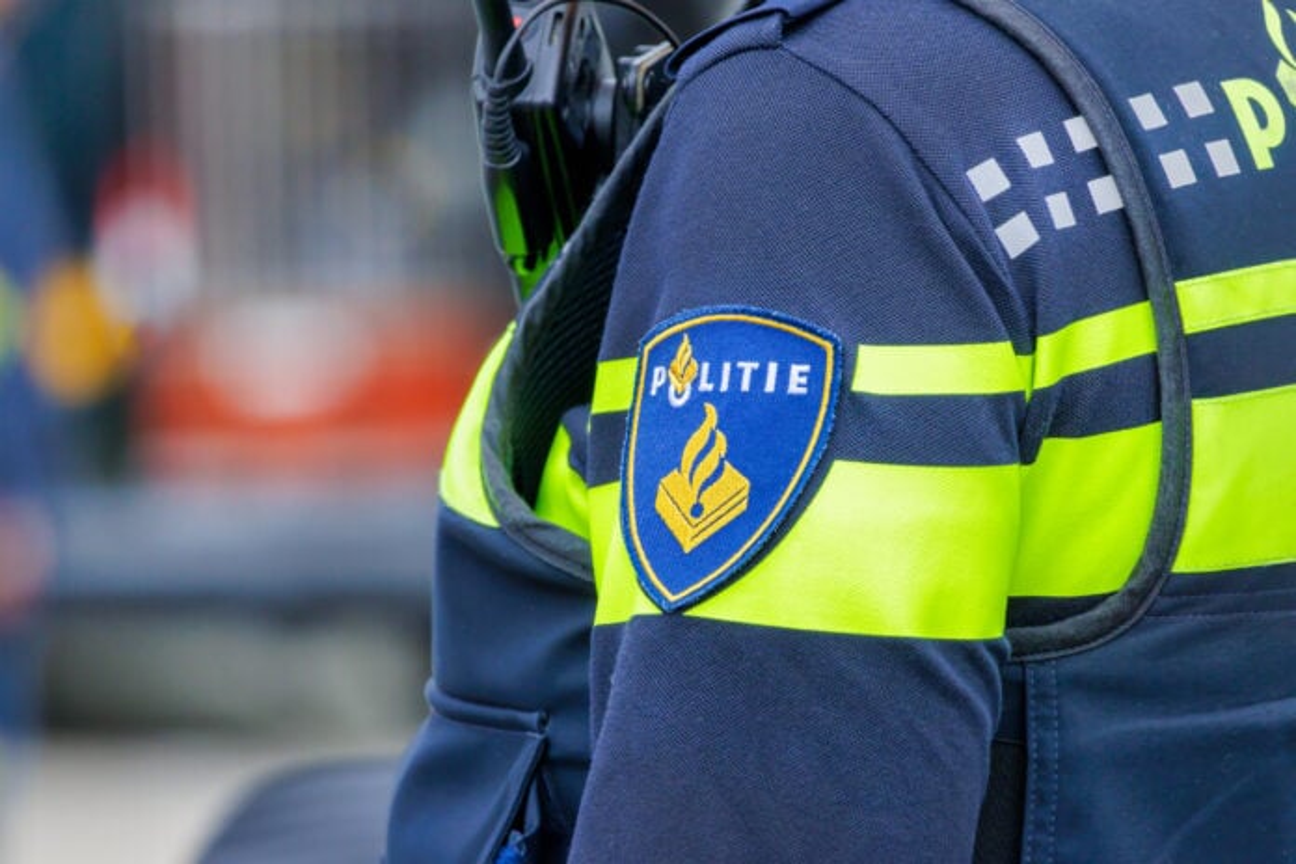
Operator: How far back from the lens is the patch border stitching?
a) 0.221 meters
b) 0.992 meters
c) 0.468 meters
Robot: b)
Operator: How far back from the lens is the reflective tape near (861, 559)?
a) 0.985 meters
b) 1.448 meters
Robot: a)
Operator: How far back from the lens is pixel (712, 723)?
a) 1.439 meters
b) 0.678 meters
c) 0.988 meters
Robot: c)
Operator: How far back from the lens is the blue embroidered patch near (719, 442)?
a) 2.044 meters
b) 8.452 meters
c) 1.006 meters
d) 4.157 meters
Robot: c)
Operator: How far back from the lens is pixel (924, 220)?
a) 1.792 meters
b) 1.011 meters
Robot: b)
Operator: How far back from the lens is pixel (995, 440)?
a) 0.657 meters
b) 1.001 meters
Robot: b)
